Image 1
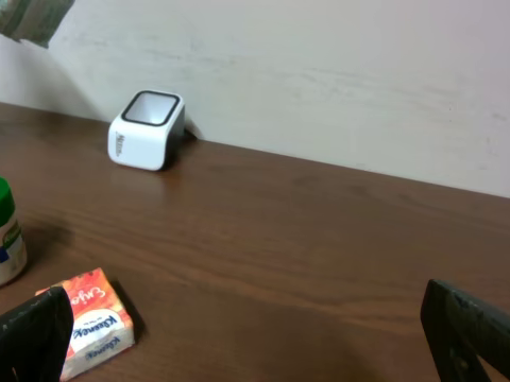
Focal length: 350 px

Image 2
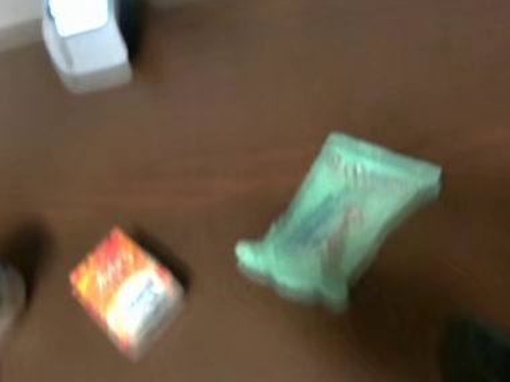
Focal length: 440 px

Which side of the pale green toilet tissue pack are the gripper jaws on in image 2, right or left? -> Left.
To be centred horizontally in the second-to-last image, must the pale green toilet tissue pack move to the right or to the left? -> Right.
